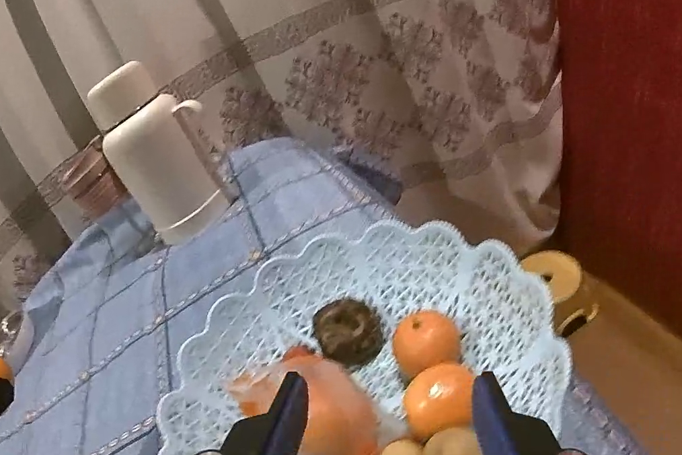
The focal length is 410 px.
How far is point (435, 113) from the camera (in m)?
0.778
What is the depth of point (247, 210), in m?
0.482
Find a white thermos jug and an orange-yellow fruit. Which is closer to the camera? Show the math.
White thermos jug: pixel (149, 149), depth ≈ 42.8 cm
Orange-yellow fruit: pixel (426, 340), depth ≈ 21.7 cm
Comparison: 21.7 < 42.8
Closer: orange-yellow fruit
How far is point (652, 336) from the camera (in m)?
0.907
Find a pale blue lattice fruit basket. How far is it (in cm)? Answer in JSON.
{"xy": [399, 267], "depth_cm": 26.9}
